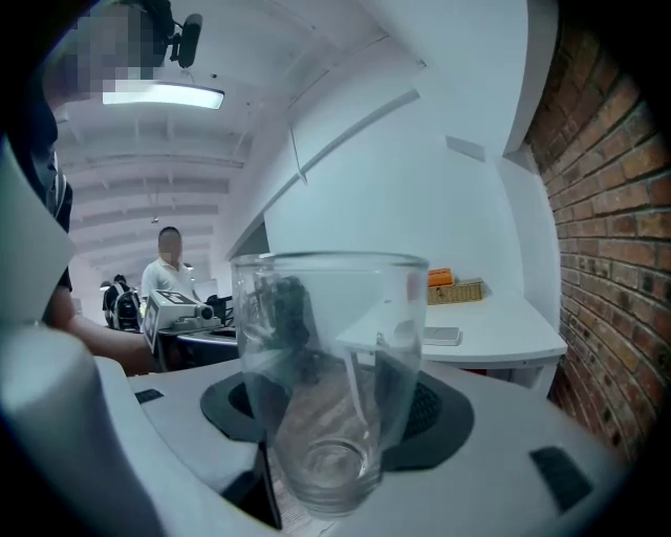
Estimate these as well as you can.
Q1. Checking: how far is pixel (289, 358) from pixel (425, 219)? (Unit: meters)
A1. Approximately 1.04 meters.

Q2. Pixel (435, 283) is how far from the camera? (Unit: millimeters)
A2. Approximately 774 millimeters.

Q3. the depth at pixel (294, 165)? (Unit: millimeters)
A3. Approximately 1467 millimeters.

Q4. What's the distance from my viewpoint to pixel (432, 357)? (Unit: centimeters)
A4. Approximately 40 centimeters.

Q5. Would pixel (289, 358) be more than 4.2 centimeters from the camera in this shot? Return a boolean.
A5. True

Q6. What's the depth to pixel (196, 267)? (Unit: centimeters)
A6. Approximately 467 centimeters.

